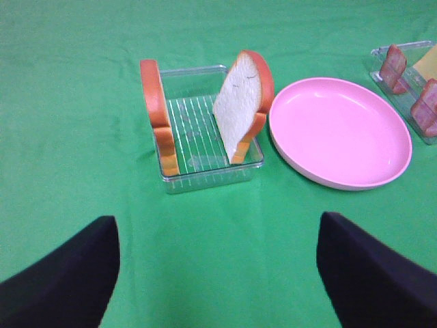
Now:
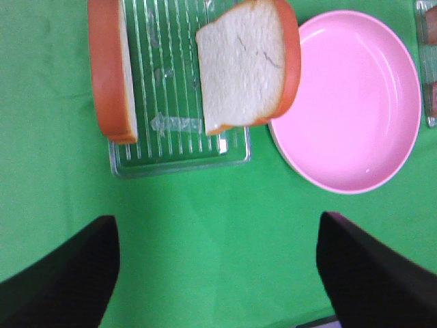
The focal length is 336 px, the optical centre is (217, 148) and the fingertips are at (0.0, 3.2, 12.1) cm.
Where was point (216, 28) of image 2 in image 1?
[221, 93]
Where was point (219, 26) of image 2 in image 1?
[222, 90]
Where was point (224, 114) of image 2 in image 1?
[237, 135]
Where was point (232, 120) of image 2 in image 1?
[242, 133]
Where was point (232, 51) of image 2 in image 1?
[232, 96]
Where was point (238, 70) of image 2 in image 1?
[237, 101]
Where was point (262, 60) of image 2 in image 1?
[247, 81]
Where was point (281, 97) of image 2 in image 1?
[262, 88]
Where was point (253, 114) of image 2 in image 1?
[252, 114]
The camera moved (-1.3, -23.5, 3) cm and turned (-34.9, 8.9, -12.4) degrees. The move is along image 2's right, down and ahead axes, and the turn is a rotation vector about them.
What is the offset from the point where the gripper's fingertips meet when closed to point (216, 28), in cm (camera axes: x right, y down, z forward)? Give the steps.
In image 1: (221, 93)
Lens distortion: small
With the camera's turn undone = (221, 93) rotated by (34.9, -8.9, 12.4) degrees = (204, -182)
Parallax in y = -182 − 28 = -210 px
Pixels from centre = -182 − 148 = -330 px
Depth = (focal length × move down − pixels from centre × move ahead) ÷ parallax = (336 × (-23.5) − (-330) × 3) ÷ (-210) = (-7896 − (-990)) ÷ (-210) = -6906 ÷ (-210) = 32.9 cm
Right of the camera = (x − centre x) × depth ÷ focal length = (216 − 217) × 32.9 ÷ 336 = -0.1 cm
Down from the camera = (y − centre y) × depth ÷ focal length = (28 − 148) × 32.9 ÷ 336 = -11.8 cm
From the fingertips = (right, down, depth) − fingertips = (-0.1, -11.8, 32.9) − (0.0, 3.2, 12.1) = (-0.1, -15.0, 20.8) cm
Is that point where the fingertips would close? no
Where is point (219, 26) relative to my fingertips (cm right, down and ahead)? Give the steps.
In image 1: (222, 90)
Lens distortion: small
With the camera's turn undone = (222, 90) rotated by (34.9, -8.9, 12.4) degrees = (206, -188)
Parallax in y = -188 − 26 = -214 px
Pixels from centre = -188 − 148 = -336 px
Depth = (focal length × move down − pixels from centre × move ahead) ÷ parallax = (336 × (-23.5) − (-336) × 3) ÷ (-214) = (-7896 − (-1008)) ÷ (-214) = -6888 ÷ (-214) = 32.2 cm
Right of the camera = (x − centre x) × depth ÷ focal length = (219 − 217) × 32.2 ÷ 336 = 0.2 cm
Down from the camera = (y − centre y) × depth ÷ focal length = (26 − 148) × 32.2 ÷ 336 = -11.7 cm
From the fingertips = (right, down, depth) − fingertips = (0.2, -11.7, 32.2) − (0.0, 3.2, 12.1) = (0.2, -14.9, 20.1) cm
Is that point where the fingertips would close? no
